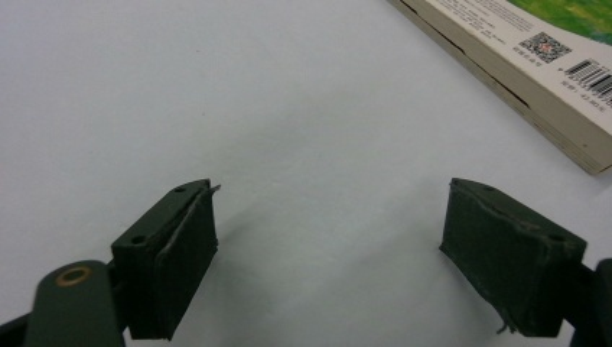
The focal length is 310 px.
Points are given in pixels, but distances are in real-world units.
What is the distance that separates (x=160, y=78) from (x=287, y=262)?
0.105 metres

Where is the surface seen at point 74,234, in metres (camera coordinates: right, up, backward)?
(-0.084, -0.022, -0.112)

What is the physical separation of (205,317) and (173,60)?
11.9cm

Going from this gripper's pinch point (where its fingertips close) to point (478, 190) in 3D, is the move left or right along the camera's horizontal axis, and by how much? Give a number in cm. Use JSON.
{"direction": "right", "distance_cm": 3.6}

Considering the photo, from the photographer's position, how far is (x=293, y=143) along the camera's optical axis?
0.129 meters

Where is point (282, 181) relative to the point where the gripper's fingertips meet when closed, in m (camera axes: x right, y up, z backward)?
(-0.019, 0.005, -0.007)

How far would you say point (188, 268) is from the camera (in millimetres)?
73

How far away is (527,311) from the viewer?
0.208 feet

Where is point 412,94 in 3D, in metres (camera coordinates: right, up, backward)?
(0.047, 0.035, -0.140)

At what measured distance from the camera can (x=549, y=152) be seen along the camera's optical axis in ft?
0.411

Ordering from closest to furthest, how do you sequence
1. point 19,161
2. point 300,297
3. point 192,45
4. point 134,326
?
point 134,326
point 300,297
point 19,161
point 192,45

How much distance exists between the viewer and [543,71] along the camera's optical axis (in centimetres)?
12.5

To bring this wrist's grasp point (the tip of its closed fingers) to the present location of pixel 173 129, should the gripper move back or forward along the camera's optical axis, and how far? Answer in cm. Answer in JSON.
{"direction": "forward", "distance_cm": 2.0}

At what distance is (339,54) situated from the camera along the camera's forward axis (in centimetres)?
15.2

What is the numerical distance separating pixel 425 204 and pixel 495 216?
4.4 centimetres

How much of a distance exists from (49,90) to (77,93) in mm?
14

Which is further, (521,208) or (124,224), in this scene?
(124,224)

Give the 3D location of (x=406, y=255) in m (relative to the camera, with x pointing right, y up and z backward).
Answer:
(0.034, -0.028, -0.107)

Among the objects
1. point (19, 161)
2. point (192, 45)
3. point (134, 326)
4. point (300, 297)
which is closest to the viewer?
point (134, 326)

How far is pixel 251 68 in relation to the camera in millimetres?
149

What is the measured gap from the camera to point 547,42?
13.3 cm

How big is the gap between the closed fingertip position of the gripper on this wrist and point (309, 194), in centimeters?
0.9

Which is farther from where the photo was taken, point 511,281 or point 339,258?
point 339,258

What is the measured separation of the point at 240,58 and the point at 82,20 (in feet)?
0.306

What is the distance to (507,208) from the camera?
71 mm

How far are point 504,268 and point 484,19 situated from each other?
0.122 m

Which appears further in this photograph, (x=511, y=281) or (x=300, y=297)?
(x=300, y=297)
